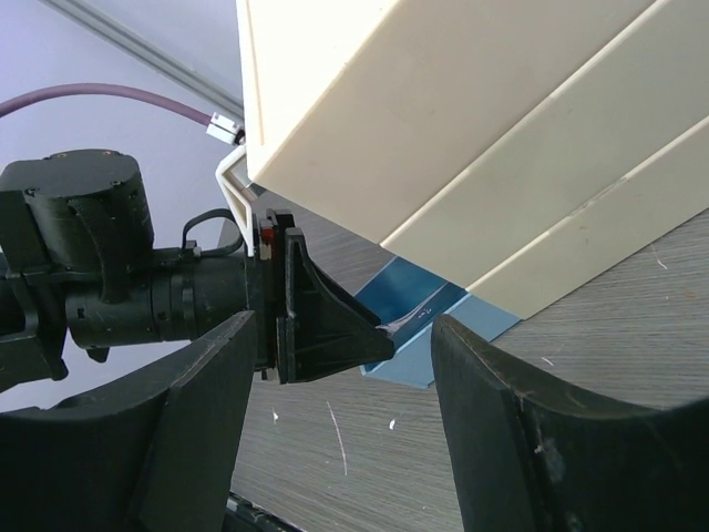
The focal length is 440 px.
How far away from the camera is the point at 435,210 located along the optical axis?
0.707 ft

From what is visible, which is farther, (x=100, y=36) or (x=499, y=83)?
(x=100, y=36)

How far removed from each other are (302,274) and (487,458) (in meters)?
0.189

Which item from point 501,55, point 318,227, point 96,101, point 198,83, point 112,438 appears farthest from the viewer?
point 198,83

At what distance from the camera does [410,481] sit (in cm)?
35.6

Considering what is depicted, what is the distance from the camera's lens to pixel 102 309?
248mm

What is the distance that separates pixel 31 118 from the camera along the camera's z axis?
28.02 inches

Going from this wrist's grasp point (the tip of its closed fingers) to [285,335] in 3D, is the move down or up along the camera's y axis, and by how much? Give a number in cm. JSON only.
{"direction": "down", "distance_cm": 2.1}

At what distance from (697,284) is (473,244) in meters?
0.139

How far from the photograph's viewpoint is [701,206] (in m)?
0.259

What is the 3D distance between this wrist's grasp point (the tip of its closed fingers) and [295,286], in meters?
0.121

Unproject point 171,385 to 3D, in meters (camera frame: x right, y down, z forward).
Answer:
(-0.035, 0.022, 0.085)

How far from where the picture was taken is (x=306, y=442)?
467 mm

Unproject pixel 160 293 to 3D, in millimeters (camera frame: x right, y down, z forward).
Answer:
(-111, 13, 254)

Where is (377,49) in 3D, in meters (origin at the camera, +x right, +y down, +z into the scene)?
(0.010, -0.077, 0.151)

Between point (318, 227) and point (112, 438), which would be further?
point (318, 227)

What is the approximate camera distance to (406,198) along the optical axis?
8.12 inches

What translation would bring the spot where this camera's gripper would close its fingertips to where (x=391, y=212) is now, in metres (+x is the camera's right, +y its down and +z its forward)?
(0.023, -0.046, 0.061)

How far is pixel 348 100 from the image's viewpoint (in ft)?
0.535

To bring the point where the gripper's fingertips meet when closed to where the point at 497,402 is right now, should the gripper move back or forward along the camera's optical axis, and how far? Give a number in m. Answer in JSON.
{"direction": "back", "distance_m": 0.066}

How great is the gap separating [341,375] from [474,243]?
0.264 m

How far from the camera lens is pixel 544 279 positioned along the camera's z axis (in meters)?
0.285

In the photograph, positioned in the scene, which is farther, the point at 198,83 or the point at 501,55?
the point at 198,83

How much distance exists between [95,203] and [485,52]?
0.625 ft

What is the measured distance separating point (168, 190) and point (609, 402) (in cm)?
88.6

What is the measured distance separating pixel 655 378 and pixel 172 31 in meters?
0.907

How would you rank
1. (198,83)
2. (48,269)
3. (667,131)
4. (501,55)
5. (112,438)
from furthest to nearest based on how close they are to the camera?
(198,83), (48,269), (667,131), (501,55), (112,438)
